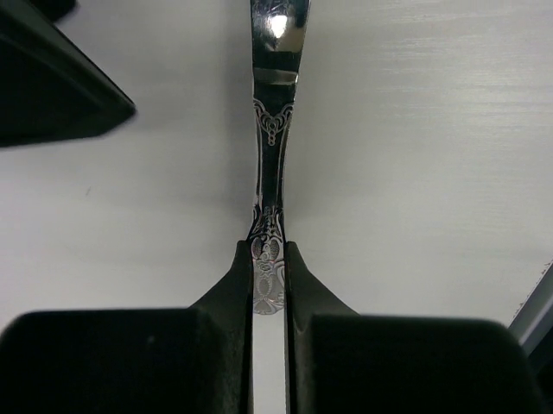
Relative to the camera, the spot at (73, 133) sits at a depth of 7.6 centimetres.
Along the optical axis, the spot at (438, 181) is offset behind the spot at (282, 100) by 2.7 centimetres.
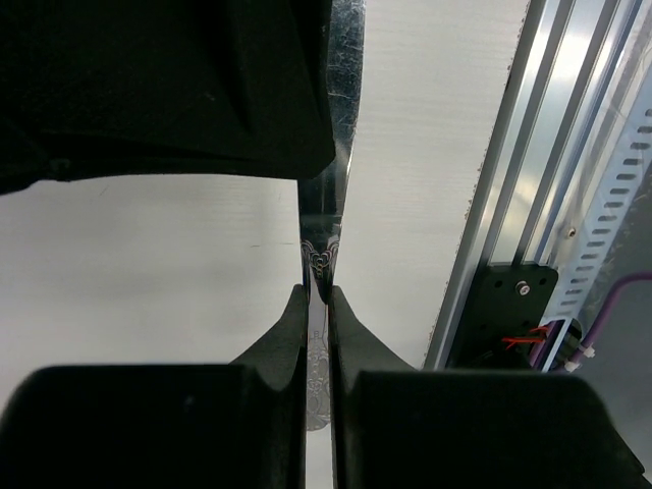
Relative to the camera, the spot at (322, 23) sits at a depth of 8.4 centimetres.
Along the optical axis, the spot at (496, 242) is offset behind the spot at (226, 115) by 20.7 centimetres.
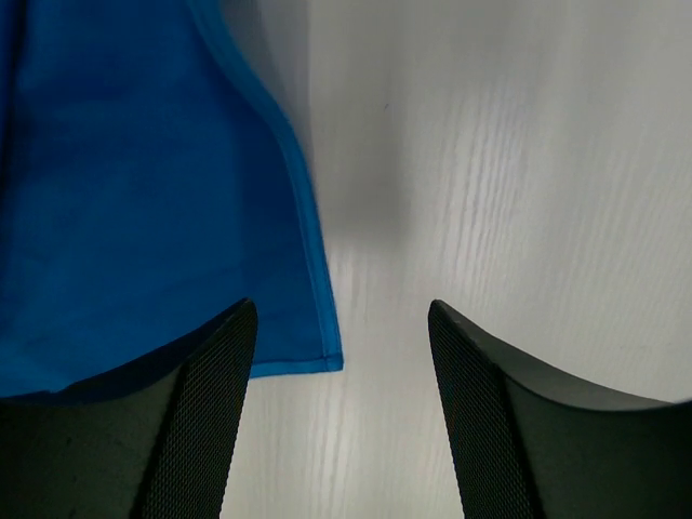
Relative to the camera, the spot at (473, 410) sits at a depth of 10.2 centimetres.
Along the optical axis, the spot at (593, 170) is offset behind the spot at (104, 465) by 11.2 centimetres.
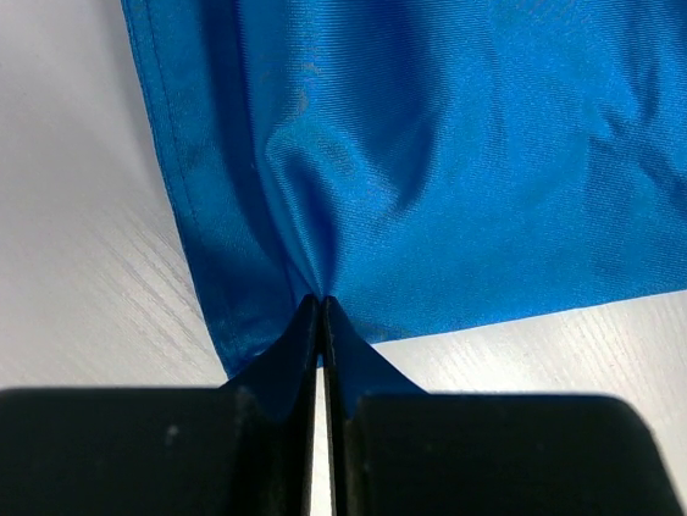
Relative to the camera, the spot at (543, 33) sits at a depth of 14.4 centimetres.
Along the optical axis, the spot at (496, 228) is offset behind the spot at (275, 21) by 3.7 centimetres.
